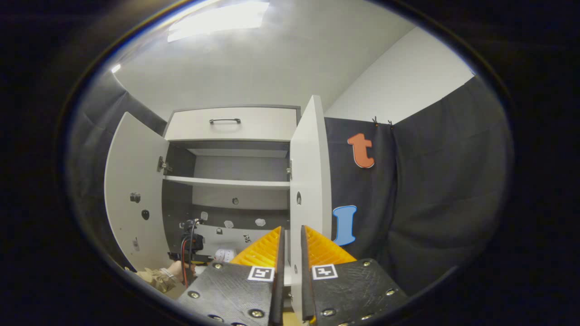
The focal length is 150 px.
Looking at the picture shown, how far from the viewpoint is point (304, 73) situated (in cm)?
147.0

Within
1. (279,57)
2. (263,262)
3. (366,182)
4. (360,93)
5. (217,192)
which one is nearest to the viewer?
(263,262)

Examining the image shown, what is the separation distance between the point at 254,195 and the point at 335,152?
0.540 meters

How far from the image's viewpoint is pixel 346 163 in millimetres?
805

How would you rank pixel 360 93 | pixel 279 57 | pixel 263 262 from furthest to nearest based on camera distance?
pixel 360 93
pixel 279 57
pixel 263 262

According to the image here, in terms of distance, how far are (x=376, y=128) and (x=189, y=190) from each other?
1289mm

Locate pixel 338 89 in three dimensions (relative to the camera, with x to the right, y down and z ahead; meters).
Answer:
(0.704, -1.293, 1.792)

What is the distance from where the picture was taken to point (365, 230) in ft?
2.242

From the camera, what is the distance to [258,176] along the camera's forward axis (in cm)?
68.2

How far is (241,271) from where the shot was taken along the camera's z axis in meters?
0.060

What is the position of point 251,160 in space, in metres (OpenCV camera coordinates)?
(-0.196, -0.032, 0.696)

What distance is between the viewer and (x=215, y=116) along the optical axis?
0.446 m

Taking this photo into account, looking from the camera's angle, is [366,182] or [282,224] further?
[366,182]

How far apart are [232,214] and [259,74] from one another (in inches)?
68.85

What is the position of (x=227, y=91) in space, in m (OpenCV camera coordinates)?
(-0.877, -1.183, 1.628)

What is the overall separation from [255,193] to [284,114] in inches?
17.14

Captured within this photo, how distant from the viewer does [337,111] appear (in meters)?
1.959

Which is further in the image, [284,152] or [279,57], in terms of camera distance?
[279,57]

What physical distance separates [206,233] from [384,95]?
1887 millimetres

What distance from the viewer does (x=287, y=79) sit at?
157.7 centimetres

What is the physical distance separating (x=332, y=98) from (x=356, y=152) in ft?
5.420

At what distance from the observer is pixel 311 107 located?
0.233 metres
